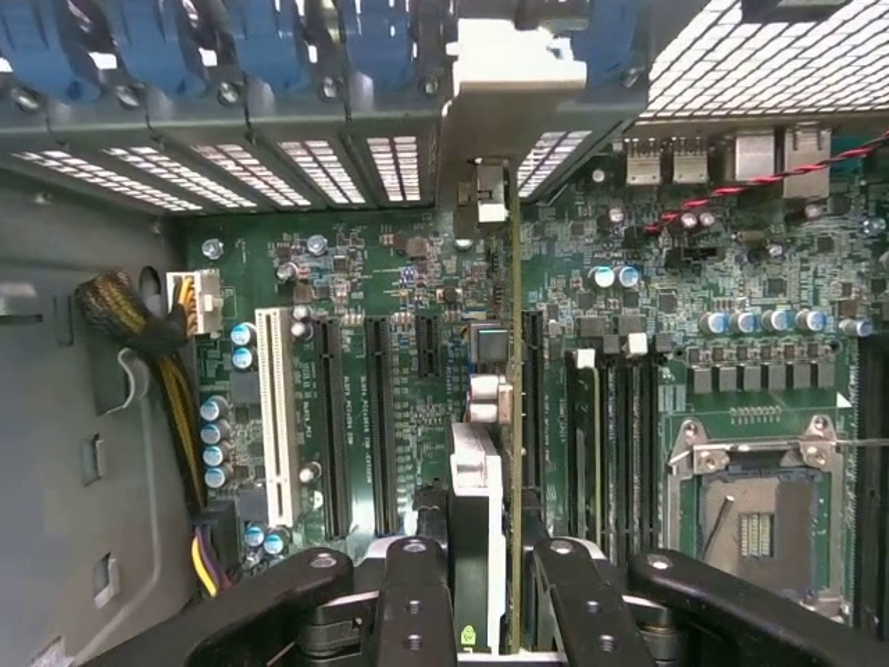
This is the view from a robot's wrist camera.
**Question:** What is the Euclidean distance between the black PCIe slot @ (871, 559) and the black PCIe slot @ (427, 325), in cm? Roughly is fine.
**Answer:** 22 cm.

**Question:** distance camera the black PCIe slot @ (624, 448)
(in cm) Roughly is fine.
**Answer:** 22 cm.

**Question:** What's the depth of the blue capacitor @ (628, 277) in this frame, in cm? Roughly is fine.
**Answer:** 22 cm.

